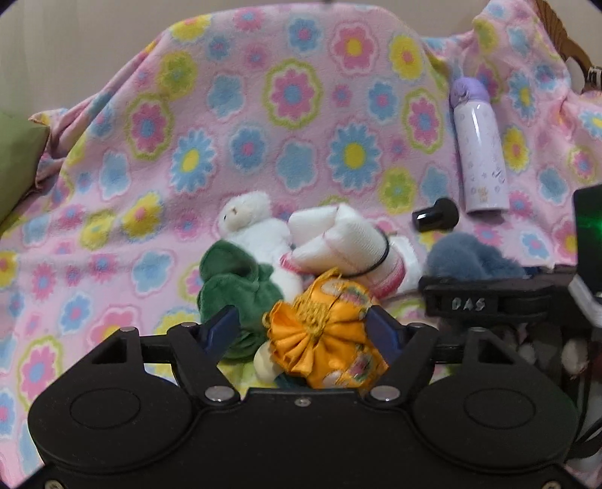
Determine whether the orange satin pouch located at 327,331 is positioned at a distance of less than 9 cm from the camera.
No.
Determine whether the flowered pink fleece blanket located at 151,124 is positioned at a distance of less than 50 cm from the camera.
Yes.
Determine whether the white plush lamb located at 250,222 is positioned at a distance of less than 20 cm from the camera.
No.
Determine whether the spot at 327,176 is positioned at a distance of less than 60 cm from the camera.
Yes.
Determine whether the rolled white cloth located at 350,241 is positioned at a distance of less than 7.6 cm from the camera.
No.
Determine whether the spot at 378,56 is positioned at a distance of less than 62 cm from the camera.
Yes.
